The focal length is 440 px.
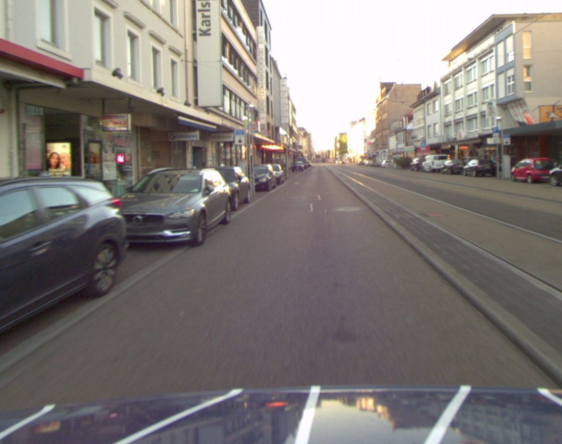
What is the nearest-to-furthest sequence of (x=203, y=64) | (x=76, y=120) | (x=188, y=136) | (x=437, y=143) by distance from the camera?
(x=76, y=120) → (x=188, y=136) → (x=203, y=64) → (x=437, y=143)

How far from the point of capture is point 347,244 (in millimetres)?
8845

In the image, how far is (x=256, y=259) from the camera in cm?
789

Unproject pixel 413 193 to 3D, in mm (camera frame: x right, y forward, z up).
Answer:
(5907, 19157, 1308)

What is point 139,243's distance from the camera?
799cm

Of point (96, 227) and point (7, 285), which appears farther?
point (96, 227)

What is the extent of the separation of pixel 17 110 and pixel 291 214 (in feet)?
25.2

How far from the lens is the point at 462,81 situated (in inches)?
1914

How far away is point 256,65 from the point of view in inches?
1834

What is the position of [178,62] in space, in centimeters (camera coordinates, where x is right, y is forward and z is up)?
(-489, 2108, 774)

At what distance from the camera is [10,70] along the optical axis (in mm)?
8154

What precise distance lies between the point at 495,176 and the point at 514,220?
1020 inches

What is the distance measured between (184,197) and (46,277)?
4.97 metres

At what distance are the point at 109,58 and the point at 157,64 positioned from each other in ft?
15.3

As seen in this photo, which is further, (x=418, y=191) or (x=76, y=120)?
(x=418, y=191)

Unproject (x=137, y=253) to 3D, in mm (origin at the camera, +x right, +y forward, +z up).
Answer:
(-2680, 8803, -558)

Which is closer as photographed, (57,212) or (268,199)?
(57,212)

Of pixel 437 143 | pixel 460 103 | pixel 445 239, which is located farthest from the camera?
pixel 437 143

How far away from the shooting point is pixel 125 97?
1147cm

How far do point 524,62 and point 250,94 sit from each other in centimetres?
2450

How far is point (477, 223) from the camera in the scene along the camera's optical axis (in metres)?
10.1

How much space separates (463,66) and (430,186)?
3167 cm

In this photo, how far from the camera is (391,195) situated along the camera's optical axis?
18.0 metres
